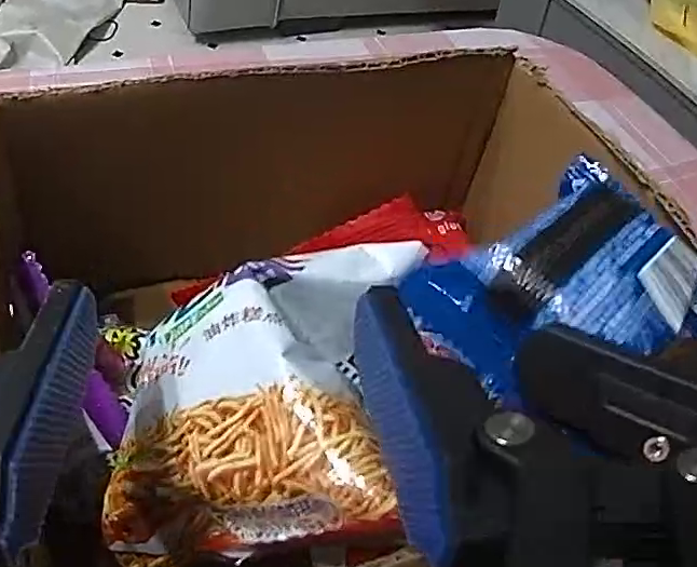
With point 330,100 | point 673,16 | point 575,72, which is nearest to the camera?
point 330,100

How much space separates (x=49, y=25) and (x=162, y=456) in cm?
187.8

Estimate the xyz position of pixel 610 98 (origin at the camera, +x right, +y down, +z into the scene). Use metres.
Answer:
(0.264, -0.166, 0.608)

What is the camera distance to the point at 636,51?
1.059 metres

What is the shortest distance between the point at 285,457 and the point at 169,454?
0.032 m

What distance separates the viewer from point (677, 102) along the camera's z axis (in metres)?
1.008

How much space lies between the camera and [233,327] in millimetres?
188

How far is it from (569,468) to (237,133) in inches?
9.59

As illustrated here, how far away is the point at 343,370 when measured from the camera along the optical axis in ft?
0.620

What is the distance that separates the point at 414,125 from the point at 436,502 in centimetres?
28.1

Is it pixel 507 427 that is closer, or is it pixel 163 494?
pixel 507 427

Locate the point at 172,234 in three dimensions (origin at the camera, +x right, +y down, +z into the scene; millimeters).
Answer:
(-86, -23, 320)

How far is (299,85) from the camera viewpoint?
289mm

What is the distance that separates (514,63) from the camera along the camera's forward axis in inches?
13.51

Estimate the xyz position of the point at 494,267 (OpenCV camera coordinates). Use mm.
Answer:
(41, -3, 185)

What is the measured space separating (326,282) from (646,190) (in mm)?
161

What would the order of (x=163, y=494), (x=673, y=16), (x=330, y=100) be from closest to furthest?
(x=163, y=494)
(x=330, y=100)
(x=673, y=16)

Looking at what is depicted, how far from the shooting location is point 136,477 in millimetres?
169

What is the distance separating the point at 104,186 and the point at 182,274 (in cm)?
7.7

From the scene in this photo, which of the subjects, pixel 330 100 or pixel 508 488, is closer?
pixel 508 488

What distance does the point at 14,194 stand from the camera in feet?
0.839

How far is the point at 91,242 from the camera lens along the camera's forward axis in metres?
0.301
